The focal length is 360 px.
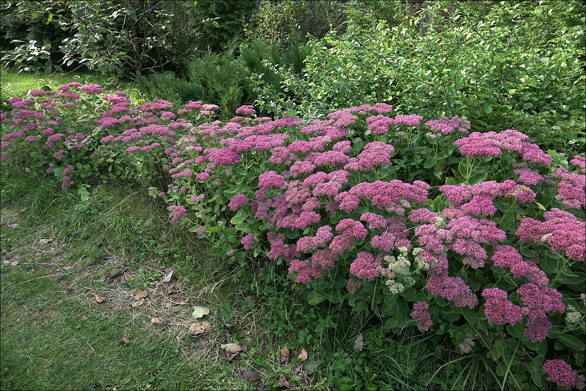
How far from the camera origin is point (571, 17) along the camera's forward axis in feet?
14.6

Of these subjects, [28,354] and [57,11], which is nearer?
[28,354]

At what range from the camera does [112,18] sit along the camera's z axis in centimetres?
522

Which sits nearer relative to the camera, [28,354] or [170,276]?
[28,354]

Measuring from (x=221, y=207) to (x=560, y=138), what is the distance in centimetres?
250

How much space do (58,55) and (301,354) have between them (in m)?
9.98

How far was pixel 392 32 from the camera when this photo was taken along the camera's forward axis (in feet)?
13.5

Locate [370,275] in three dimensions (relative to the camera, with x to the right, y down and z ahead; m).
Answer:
(0.35, 0.36, 1.63)

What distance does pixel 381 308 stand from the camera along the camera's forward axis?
2.00 m

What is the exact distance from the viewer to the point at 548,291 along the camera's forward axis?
153 centimetres

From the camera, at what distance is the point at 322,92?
3.32 metres

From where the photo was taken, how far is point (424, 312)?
170cm

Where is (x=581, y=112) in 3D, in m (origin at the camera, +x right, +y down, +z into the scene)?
(2.00, -0.57, 2.49)

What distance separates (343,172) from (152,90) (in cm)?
399

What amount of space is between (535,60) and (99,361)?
3.80 m

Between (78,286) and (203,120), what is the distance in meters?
2.16

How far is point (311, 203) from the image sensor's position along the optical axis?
6.39 ft

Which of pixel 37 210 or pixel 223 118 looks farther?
pixel 223 118

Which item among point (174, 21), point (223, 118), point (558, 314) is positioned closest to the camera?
point (558, 314)

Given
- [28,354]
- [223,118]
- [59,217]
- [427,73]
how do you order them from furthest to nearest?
[223,118] → [59,217] → [427,73] → [28,354]

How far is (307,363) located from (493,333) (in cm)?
100

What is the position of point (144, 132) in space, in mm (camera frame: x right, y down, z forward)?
(-1305, -549, 3145)

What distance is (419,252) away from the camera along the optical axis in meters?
1.62
